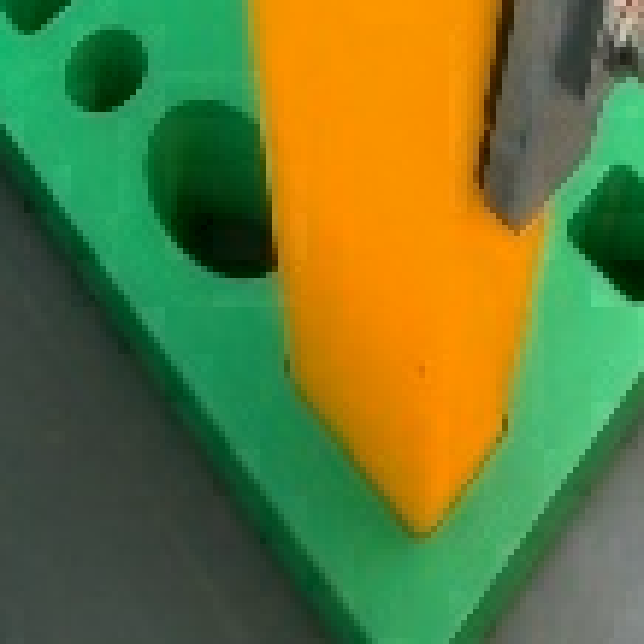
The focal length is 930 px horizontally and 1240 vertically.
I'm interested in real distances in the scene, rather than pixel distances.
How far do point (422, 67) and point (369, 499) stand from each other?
12.5cm

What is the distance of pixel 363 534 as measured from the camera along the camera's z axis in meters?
0.233

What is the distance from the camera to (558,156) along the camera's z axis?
0.131 metres

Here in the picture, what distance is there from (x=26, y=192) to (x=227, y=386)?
119 mm

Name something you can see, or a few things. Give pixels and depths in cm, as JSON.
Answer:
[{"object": "green board", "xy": [20, 20], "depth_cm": 32.6}]

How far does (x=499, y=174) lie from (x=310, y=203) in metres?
0.052

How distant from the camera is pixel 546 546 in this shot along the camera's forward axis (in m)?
0.274

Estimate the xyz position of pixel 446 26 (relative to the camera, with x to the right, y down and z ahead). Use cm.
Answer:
(1.6, -2.9, 11.7)

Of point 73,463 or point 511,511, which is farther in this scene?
point 73,463

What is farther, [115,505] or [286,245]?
[115,505]

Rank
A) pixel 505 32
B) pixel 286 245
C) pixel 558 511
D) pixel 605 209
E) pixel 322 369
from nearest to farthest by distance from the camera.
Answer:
1. pixel 505 32
2. pixel 286 245
3. pixel 322 369
4. pixel 558 511
5. pixel 605 209

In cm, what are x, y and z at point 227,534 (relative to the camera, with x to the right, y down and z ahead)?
(-2.9, 4.8, 28.6)

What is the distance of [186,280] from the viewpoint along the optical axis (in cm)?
26.2

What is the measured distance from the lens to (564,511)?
0.260 metres

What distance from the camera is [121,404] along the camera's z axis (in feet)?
0.997

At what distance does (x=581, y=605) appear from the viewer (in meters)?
0.272

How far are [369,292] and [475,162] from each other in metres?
0.045

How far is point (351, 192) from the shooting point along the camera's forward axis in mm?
161
